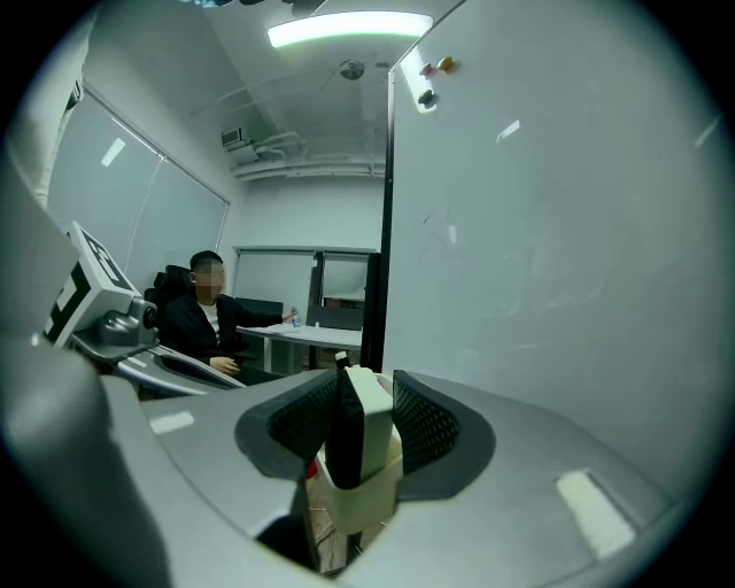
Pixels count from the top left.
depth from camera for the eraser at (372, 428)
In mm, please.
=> It's 88mm away.
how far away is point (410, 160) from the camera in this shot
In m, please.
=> It's roughly 0.206m from the lens.
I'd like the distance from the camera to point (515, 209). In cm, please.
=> Maybe 9.3cm.
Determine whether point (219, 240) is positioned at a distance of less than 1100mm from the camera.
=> no
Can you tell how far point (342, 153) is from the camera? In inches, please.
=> It's 73.8in away.
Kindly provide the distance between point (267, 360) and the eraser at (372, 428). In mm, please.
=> Best guess: 1788mm.
